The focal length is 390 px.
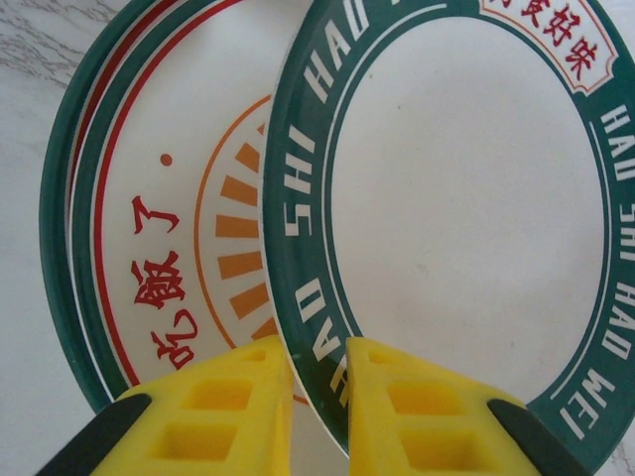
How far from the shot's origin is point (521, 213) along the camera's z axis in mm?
161

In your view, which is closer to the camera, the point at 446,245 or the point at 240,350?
the point at 240,350

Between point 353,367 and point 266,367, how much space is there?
17mm

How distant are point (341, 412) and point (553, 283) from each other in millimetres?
117

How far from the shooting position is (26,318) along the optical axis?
11.2cm

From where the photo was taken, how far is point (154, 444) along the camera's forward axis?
5.4 centimetres

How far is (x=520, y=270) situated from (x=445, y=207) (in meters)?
0.044

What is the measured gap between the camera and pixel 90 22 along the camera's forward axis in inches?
5.11

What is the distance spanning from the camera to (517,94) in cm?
15.5

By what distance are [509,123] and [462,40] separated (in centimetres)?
4.0

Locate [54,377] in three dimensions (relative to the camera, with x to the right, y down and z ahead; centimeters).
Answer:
(-7.7, 4.1, 11.2)

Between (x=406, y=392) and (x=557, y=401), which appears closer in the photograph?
(x=406, y=392)

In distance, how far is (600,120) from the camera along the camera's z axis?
159 mm

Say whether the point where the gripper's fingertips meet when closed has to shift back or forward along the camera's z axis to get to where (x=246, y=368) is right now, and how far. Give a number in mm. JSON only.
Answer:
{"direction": "back", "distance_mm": 21}

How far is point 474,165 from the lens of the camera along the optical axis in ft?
0.501

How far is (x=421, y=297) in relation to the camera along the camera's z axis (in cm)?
13.9

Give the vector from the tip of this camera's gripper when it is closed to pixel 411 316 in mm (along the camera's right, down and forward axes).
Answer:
(32, -2, 40)

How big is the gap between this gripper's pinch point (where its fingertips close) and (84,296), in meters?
0.060

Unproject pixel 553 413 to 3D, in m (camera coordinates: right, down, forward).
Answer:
(0.088, 0.066, 0.143)

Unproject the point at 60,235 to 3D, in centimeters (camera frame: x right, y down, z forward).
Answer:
(-6.1, 0.0, 9.2)

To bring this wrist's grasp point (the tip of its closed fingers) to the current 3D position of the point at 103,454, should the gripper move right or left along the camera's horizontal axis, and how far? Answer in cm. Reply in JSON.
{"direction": "left", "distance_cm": 2.9}

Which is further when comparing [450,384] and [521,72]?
[521,72]

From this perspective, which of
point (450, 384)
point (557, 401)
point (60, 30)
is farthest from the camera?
point (557, 401)

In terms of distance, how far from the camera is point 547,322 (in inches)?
6.23

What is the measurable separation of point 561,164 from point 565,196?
0.014 m

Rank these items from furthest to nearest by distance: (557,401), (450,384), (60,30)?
(557,401)
(60,30)
(450,384)
